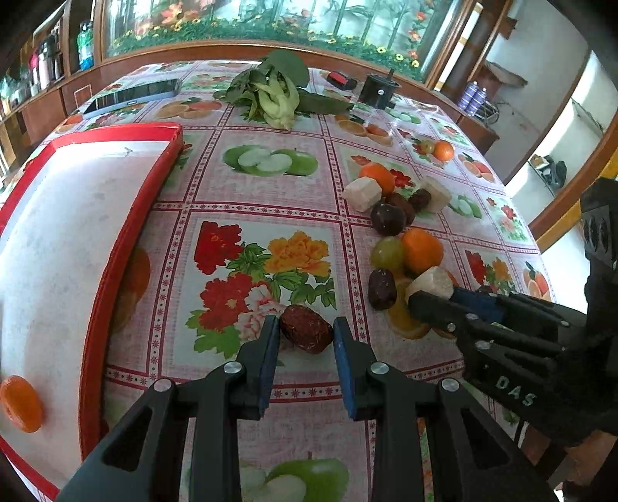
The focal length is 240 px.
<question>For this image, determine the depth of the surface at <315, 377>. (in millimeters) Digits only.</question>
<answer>120</answer>
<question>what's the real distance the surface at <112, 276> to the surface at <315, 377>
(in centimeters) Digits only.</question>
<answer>12.4</answer>
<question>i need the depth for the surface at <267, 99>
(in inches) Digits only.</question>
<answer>8.7</answer>
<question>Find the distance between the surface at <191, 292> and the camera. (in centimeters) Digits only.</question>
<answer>12.8</answer>
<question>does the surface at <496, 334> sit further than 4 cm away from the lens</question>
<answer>yes</answer>
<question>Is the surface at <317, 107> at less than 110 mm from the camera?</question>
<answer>no</answer>
